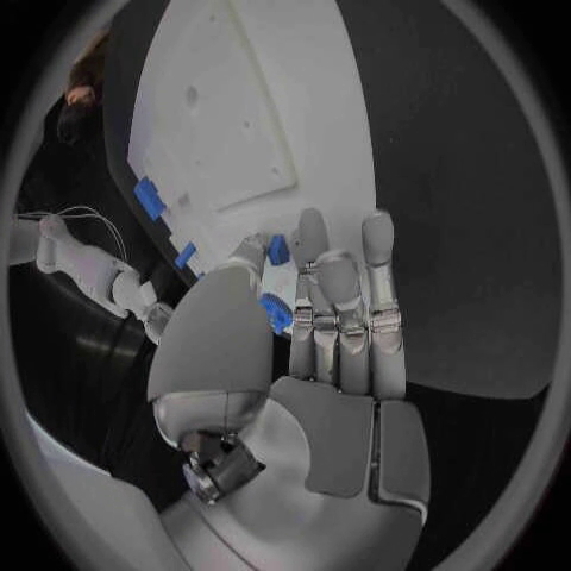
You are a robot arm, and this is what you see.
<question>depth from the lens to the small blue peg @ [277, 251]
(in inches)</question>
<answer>The estimated depth of the small blue peg @ [277, 251] from the camera is 5.1 in.</answer>
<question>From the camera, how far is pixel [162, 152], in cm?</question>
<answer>Pixel [162, 152] is at a depth of 13.3 cm.</answer>
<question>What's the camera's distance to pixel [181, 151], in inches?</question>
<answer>Along the camera's viewing axis, pixel [181, 151] is 4.8 in out.</answer>
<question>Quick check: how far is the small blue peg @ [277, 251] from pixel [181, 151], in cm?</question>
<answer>The distance of the small blue peg @ [277, 251] from pixel [181, 151] is about 13.6 cm.</answer>
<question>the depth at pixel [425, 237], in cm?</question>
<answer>The distance from the camera to pixel [425, 237] is 8.4 cm.</answer>
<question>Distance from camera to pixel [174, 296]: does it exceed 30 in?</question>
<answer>yes</answer>
